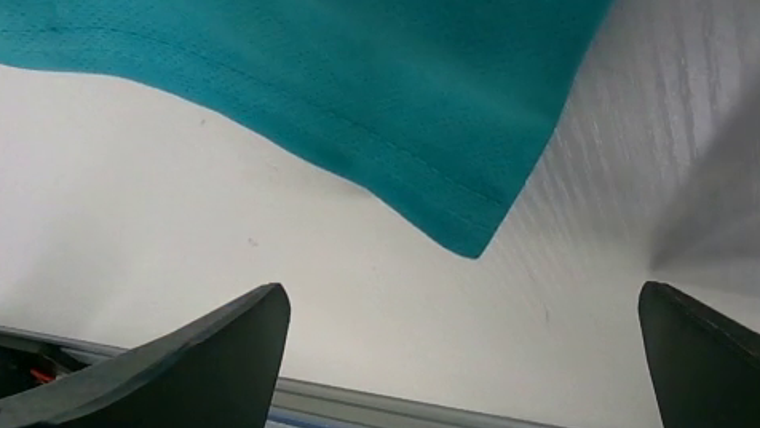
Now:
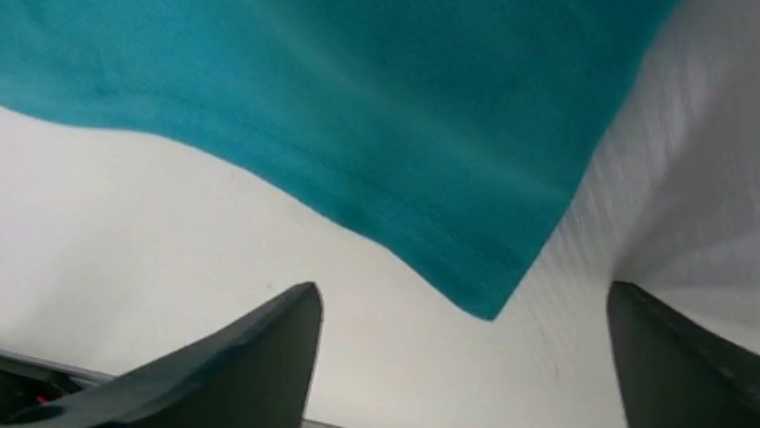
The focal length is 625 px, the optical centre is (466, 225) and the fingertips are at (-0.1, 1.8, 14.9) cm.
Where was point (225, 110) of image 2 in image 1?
[188, 45]
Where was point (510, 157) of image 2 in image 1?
[490, 81]
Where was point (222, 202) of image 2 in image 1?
[199, 152]
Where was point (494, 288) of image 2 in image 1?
[477, 223]
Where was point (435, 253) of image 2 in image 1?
[415, 190]
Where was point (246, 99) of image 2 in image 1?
[208, 31]
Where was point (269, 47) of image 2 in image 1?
out of view
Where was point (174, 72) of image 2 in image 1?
[133, 3]
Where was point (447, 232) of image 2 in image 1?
[427, 167]
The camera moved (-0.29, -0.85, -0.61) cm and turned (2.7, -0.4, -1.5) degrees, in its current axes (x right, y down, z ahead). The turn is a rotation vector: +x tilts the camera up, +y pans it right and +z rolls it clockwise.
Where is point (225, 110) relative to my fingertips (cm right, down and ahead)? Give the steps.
In image 1: (188, 45)
Lens distortion: small
With the camera's turn undone = (188, 45) rotated by (-2.7, 0.4, 1.5) degrees = (201, 70)
Shift in y = 70 - 110 = -40 px
Pixels from centre = 70 - 225 = -155 px
Depth = (focal length * move down - pixels from centre * move ahead) / shift = (625 * (-0.85) - (-155) * (-0.61)) / (-40) = (-531.25 - 94.55) / (-40) = -625.8 / (-40) = 15.6 cm
Right of the camera = (x - centre x) * depth / focal length = (225 - 466) * 15.6 / 625 = -6.0 cm
Down from the camera = (y - centre y) * depth / focal length = (110 - 225) * 15.6 / 625 = -2.9 cm
Offset = (right, down, depth) - fingertips = (-6.0, -2.9, 15.6) - (-0.1, 1.8, 14.9) = (-5.9, -4.7, 0.7) cm
Is that point where the fingertips would close? no
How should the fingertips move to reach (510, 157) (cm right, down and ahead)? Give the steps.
In image 1: (490, 81)
Lens distortion: small
With the camera's turn undone = (490, 81) rotated by (-2.7, 0.4, 1.5) degrees = (497, 112)
Shift in y = 112 - 157 = -45 px
Pixels from centre = 112 - 225 = -113 px
Depth = (focal length * move down - pixels from centre * move ahead) / shift = (625 * (-0.85) - (-113) * (-0.61)) / (-45) = (-531.25 - 68.93) / (-45) = -600.18 / (-45) = 13.3 cm
Right of the camera = (x - centre x) * depth / focal length = (510 - 466) * 13.3 / 625 = 0.9 cm
Down from the camera = (y - centre y) * depth / focal length = (157 - 225) * 13.3 / 625 = -1.4 cm
Offset = (right, down, depth) - fingertips = (0.9, -1.4, 13.3) - (-0.1, 1.8, 14.9) = (1.0, -3.2, -1.6) cm
Is that point where the fingertips would close? no
